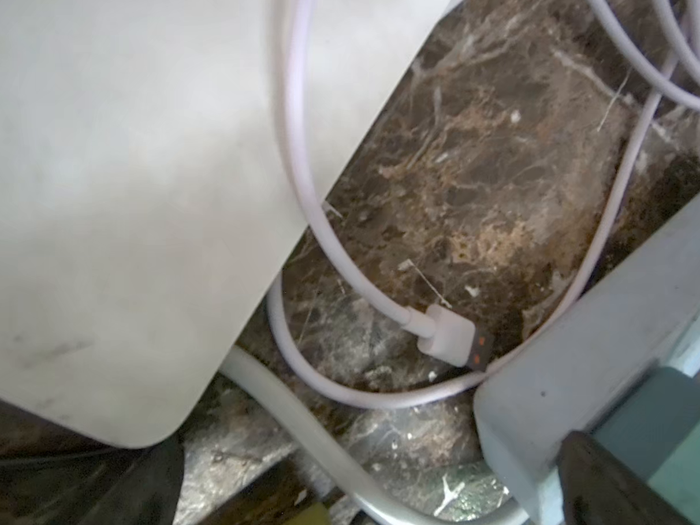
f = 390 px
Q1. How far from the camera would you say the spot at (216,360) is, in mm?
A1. 86 mm.

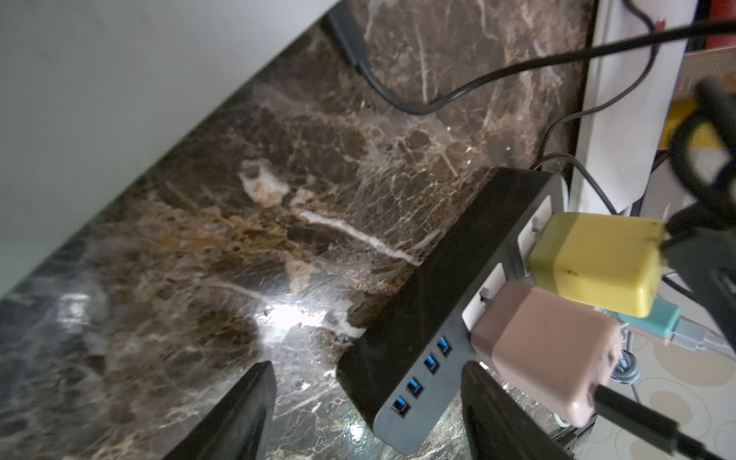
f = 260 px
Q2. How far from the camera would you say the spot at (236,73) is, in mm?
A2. 67 mm.

